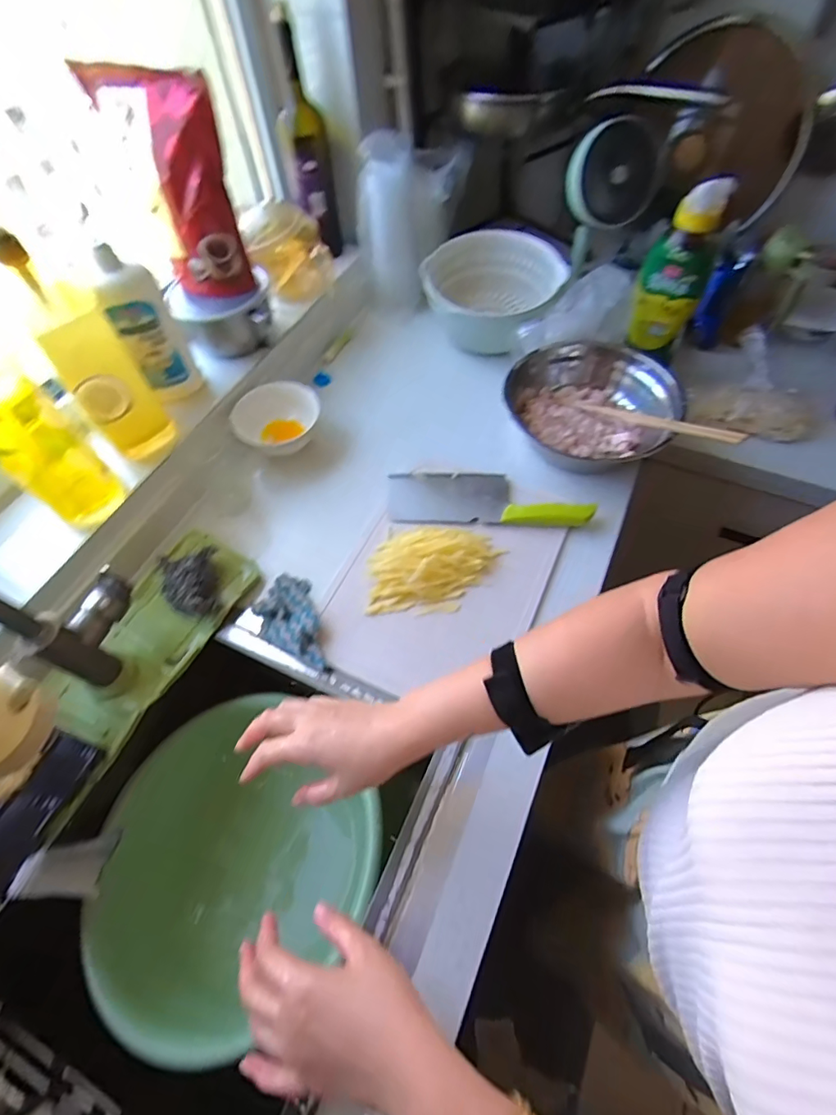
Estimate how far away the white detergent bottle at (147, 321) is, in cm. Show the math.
Edge pixels: (102, 242), (180, 398)
Physical size ≈ 22.9 cm
Apparent size = √((180 − 102)² + (398 − 242)²) = 174 px
Focal length ≈ 490 px
Depth = focal length × physical size / apparent size = 490 × 22.9 / 174 = 64.5 cm
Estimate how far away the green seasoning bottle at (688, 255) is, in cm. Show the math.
Edge pixels: (718, 177), (641, 351)
Physical size ≈ 28.0 cm
Apparent size = √((718 − 641)² + (351 − 177)²) = 190 px
Depth = focal length × physical size / apparent size = 490 × 28.0 / 190 = 72.2 cm
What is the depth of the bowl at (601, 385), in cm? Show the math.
Edge pixels: (504, 402), (685, 402)
Physical size ≈ 27.5 cm
Apparent size = 685 − 504 = 181 px
Depth = focal length × physical size / apparent size = 490 × 27.5 / 181 = 74.4 cm
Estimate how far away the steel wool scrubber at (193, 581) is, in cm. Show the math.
Edge pixels: (204, 545), (204, 618)
Physical size ≈ 9.0 cm
Apparent size = 618 − 545 = 73 px
Depth = focal length × physical size / apparent size = 490 × 9.0 / 73 = 60.4 cm
